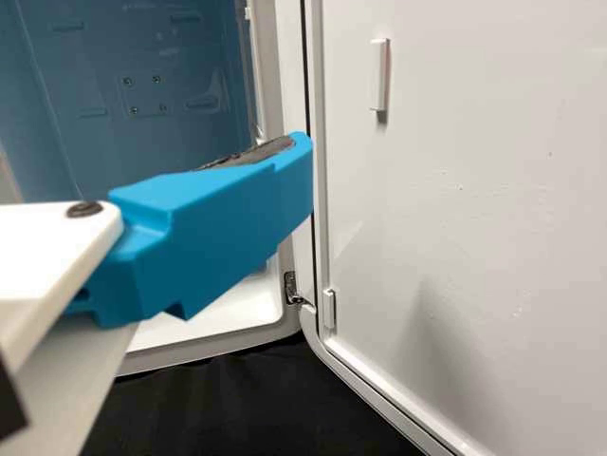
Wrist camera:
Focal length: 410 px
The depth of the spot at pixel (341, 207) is 27.6 centimeters.
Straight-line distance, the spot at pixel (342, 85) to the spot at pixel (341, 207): 7.8 centimeters.
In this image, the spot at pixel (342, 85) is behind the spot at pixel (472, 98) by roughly 6.0 centimeters.
